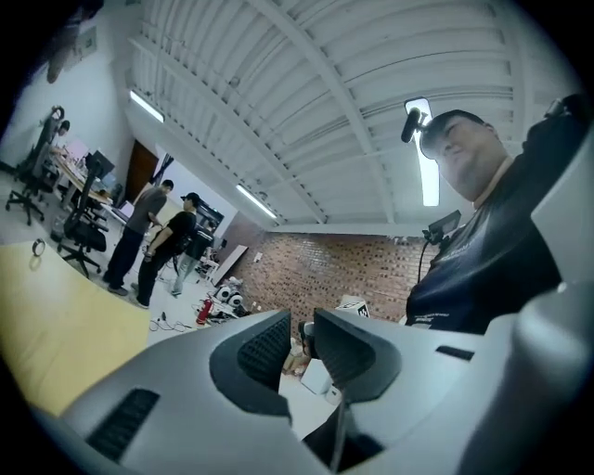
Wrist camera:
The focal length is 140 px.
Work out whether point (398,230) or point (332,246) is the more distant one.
point (332,246)
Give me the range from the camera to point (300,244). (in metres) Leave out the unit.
3.40
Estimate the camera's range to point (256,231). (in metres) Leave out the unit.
5.35
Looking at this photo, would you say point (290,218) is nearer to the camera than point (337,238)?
No
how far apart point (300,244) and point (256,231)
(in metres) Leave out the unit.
2.63
